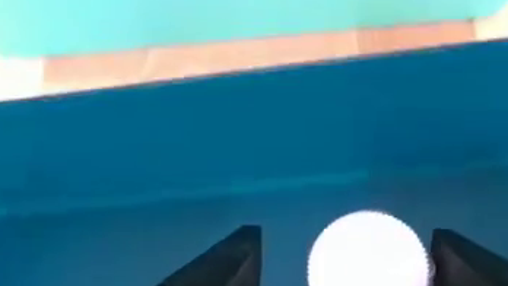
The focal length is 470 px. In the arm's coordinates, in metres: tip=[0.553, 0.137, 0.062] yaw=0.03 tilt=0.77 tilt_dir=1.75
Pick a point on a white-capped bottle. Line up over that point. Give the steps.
White-capped bottle: pixel (370, 275)
Where the gripper would land: (348, 252)
Gap right in the picture ≈ 0.005 m
Gap up in the picture ≈ -0.006 m
Picture right, in the arm's axes = (cos(yaw), sin(yaw)) = (cos(0.03), sin(0.03)) = (1.000, 0.030)
Picture up, in the arm's axes = (-sin(yaw), cos(yaw)) = (-0.030, 1.000)
Move = gap right · picture right + gap up · picture up = 0.005 · (1.000, 0.030) + (-0.006) · (-0.030, 1.000) = (0.005, -0.006) m
Target = tip + move = (0.553, 0.137) + (0.005, -0.006) = (0.558, 0.131) m
Length of the move = √(0.005² + (-0.006)²) = 0.008 m
Already lined up (within 0.02 m)? 0.008 < 0.02, so yes
